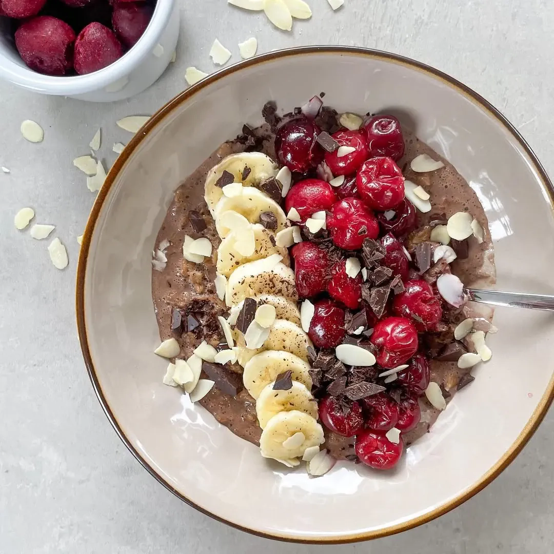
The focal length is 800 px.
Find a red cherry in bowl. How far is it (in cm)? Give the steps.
Pixel: (298, 145)
Endpoints: (294, 119), (303, 172)
Apparent size = √((303 − 294)² + (172 − 119)²) = 54 px
Physical size ≈ 2.2 cm
Distance = focal length × physical size / apparent size = 800 × 2.2 / 54 = 32.6 cm
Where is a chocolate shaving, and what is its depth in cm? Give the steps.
Pixel: (223, 378)
Endpoints: (202, 362), (241, 390)
Apparent size = √((241 − 202)² + (390 − 362)²) = 48 px
Physical size ≈ 2.0 cm
Distance = focal length × physical size / apparent size = 800 × 2.0 / 48 = 33.3 cm
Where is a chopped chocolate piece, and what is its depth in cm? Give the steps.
Pixel: (362, 390)
Endpoints: (344, 393), (386, 387)
Apparent size = √((386 − 344)² + (393 − 387)²) = 42 px
Physical size ≈ 1.7 cm
Distance = focal length × physical size / apparent size = 800 × 1.7 / 42 = 32.4 cm
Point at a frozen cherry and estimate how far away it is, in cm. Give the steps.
Pixel: (46, 45)
Endpoints: (24, 22), (70, 70)
Apparent size = √((70 − 24)² + (70 − 22)²) = 66 px
Physical size ≈ 2.5 cm
Distance = focal length × physical size / apparent size = 800 × 2.5 / 66 = 30.3 cm
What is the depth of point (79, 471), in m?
0.358
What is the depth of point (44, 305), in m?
0.356
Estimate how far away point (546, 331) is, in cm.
32.4
